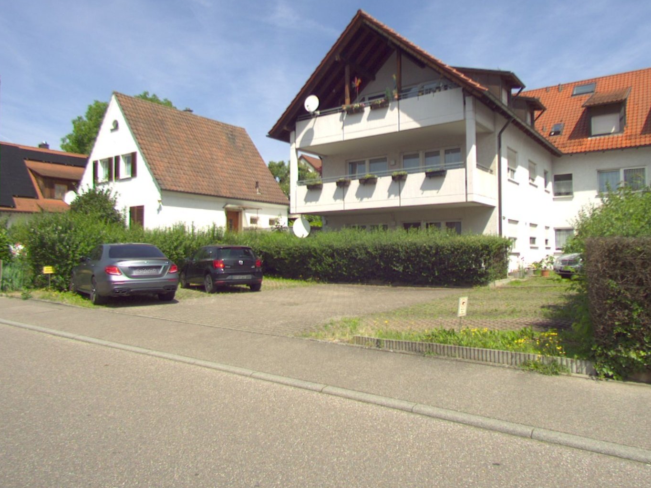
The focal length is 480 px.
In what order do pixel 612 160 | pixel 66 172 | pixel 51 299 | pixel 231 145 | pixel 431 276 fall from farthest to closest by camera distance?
pixel 66 172 > pixel 231 145 > pixel 612 160 > pixel 431 276 > pixel 51 299

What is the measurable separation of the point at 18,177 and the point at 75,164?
17.9 feet

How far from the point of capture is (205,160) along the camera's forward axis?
88.7 ft

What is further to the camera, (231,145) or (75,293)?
(231,145)

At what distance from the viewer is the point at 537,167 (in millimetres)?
22218

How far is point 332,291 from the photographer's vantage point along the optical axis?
15.2m

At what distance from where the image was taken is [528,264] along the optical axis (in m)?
20.4

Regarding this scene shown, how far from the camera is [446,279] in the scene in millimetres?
15188

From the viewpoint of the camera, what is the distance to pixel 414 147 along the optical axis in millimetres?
19309

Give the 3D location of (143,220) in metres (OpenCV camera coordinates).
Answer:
(-8.84, -1.11, 23.50)

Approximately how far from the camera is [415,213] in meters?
19.3

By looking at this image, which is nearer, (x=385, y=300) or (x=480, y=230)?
(x=385, y=300)

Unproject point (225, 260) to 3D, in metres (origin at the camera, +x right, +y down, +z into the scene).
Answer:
(-2.93, 0.47, 14.14)

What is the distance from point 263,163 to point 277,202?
3746 millimetres

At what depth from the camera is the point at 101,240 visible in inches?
590

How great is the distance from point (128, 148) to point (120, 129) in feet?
4.21

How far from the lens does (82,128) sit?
1763 inches

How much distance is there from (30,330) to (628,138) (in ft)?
83.5

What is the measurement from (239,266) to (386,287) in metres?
5.17

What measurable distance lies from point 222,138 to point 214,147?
1.39 meters

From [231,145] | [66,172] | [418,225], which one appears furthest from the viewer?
[66,172]

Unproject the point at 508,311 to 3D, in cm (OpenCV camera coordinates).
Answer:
(361, 130, 931)

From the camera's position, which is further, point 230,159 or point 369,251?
point 230,159
